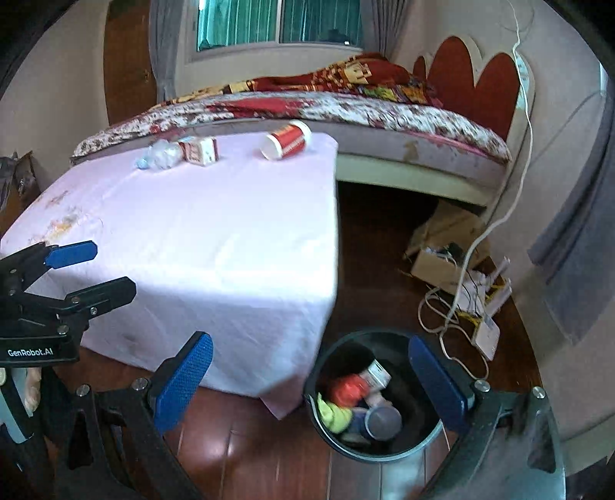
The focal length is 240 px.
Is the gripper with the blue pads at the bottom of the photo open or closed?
The gripper is open, with its two blue-padded jaws spread apart.
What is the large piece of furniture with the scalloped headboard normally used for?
Sleeping
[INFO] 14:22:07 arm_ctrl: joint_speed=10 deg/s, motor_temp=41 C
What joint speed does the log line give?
10 deg/s
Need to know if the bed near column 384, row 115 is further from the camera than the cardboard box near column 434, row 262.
No
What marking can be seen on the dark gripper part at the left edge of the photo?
It has the text "GenRobot.AI" printed in white letters.
